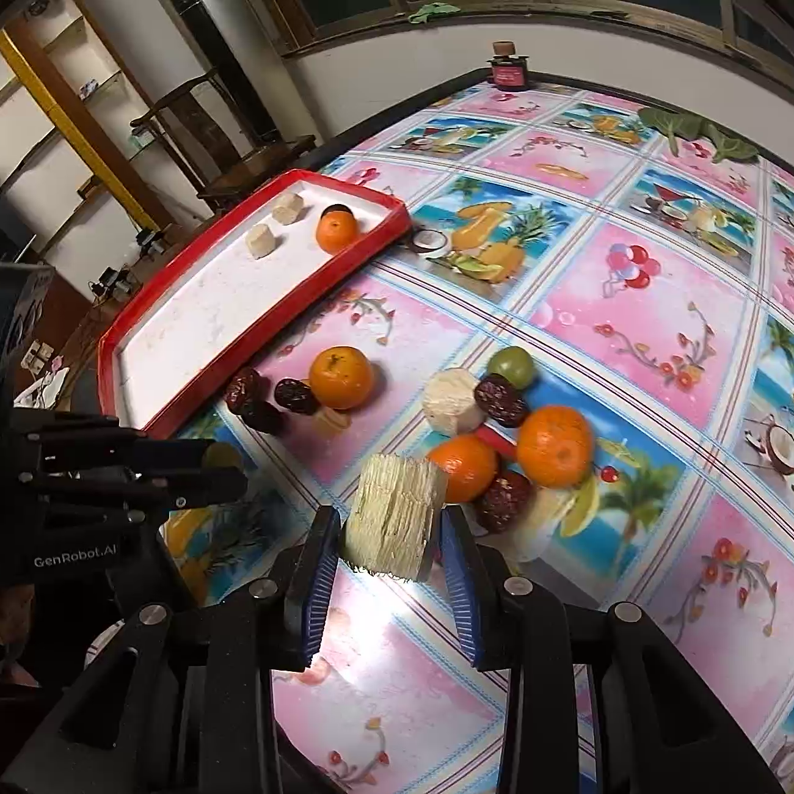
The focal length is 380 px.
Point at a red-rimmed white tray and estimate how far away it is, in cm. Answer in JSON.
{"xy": [215, 304], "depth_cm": 31.3}
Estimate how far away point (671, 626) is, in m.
0.118
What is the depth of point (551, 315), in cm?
20.7
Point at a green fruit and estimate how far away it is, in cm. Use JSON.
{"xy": [510, 362], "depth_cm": 18.1}
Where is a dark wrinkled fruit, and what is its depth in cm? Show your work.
Location: (497, 395)
Edge pixels: (480, 380), (522, 422)
Size in the image = √((522 − 480)² + (422 − 380)²) = 59 px
Physical size ≈ 2.6 cm
Distance = focal length × physical size / size in the image = 380 × 2.6 / 59 = 16.7 cm
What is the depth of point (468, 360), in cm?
21.2
